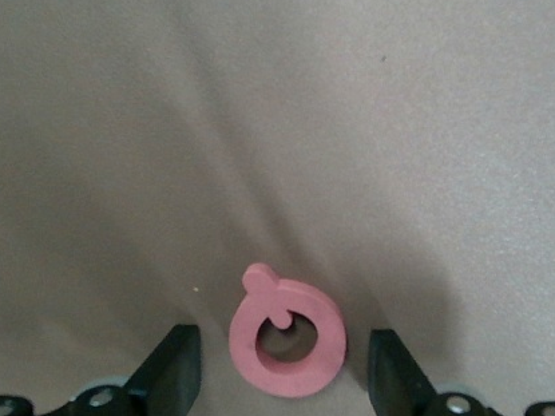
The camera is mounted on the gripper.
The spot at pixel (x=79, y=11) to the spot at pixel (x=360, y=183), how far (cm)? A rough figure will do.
9 centimetres.
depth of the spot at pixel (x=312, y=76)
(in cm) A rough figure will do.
14 centimetres.
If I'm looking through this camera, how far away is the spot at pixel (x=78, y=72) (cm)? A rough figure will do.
14 centimetres.
